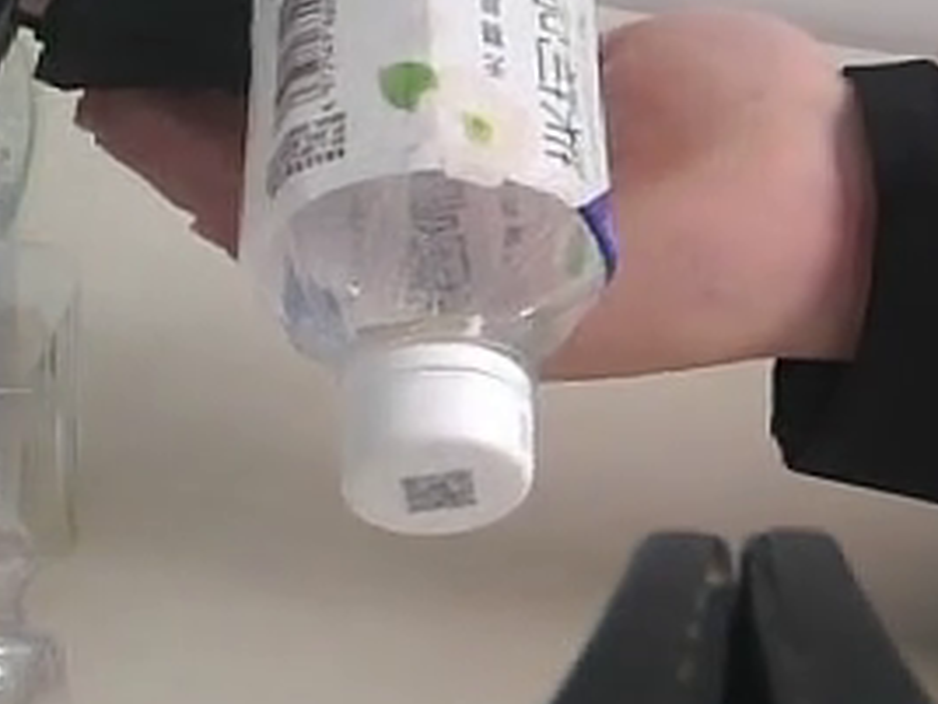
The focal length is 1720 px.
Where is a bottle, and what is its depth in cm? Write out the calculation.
Location: (425, 208)
Edge pixels: (251, 148), (604, 167)
Size in pixels = √((604 - 251)² + (167 - 148)²) = 354 px
Actual size ≈ 5.4 cm
Distance from the camera = focal length · actual size / size in pixels = 1720 · 5.4 / 354 = 26.2 cm
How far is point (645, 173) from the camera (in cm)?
31.5
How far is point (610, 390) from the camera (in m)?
0.463
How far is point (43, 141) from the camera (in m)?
0.529
